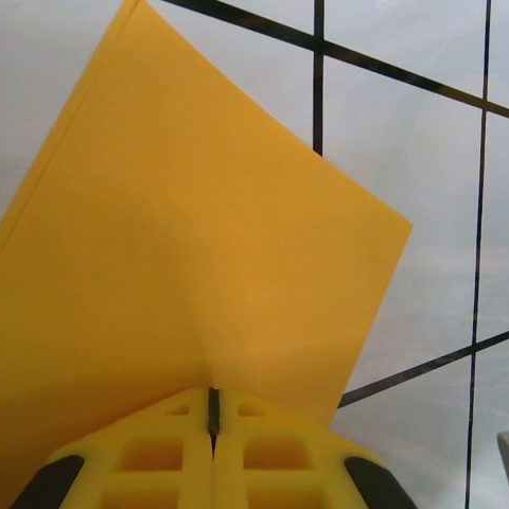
Input: Estimate how far the thin orange-yellow paper sheet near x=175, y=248 sits to the left or right of the gripper tips. Measure in centimetres. Format: JSON Use signs: + is right.
Output: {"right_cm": -0.8}
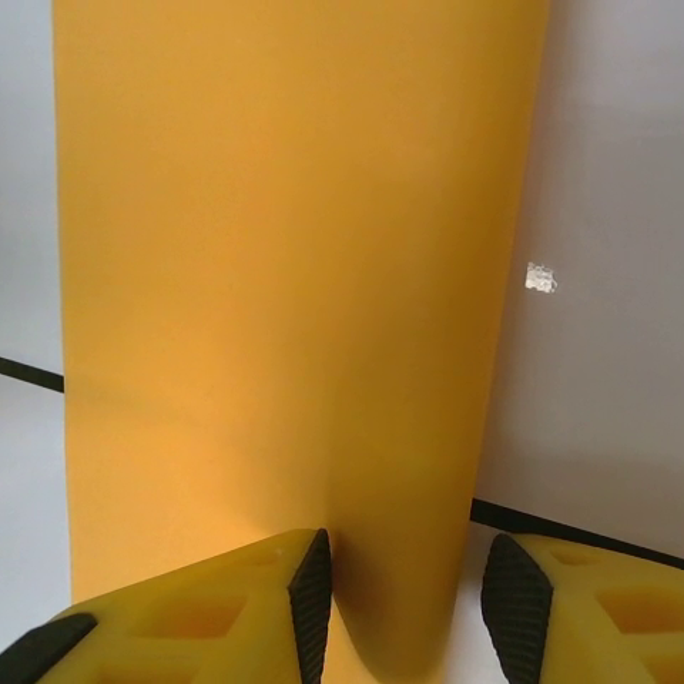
Input: Estimate how far the thin orange-yellow paper sheet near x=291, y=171 sits to the left or right of the gripper tips. Measure in centimetres. Format: JSON Positive means right.
Output: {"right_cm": -2.0}
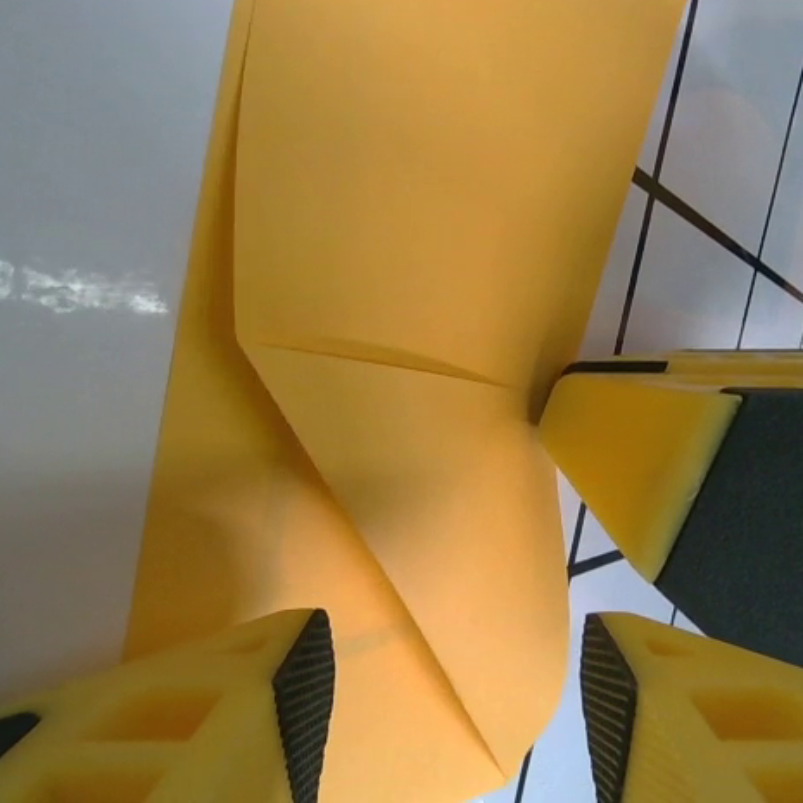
Input: Estimate how far the thin orange-yellow paper sheet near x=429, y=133 sits to the left or right of the gripper tips. Measure in centimetres. Format: JSON Positive means right.
Output: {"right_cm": -0.5}
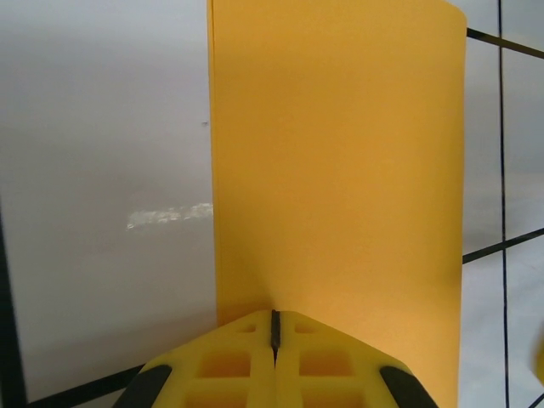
Input: Estimate how far the thin orange-yellow paper sheet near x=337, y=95 sits to the left or right of the gripper tips. Measure in centimetres. Format: JSON Count right as positive.
Output: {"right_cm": 2.0}
